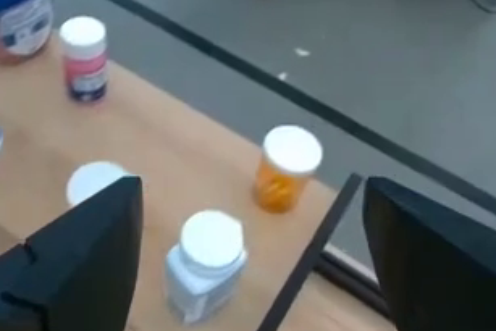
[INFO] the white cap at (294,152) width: 4.5 centimeters
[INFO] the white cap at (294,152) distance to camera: 40.3 centimeters
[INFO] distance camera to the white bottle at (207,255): 32.0 centimeters
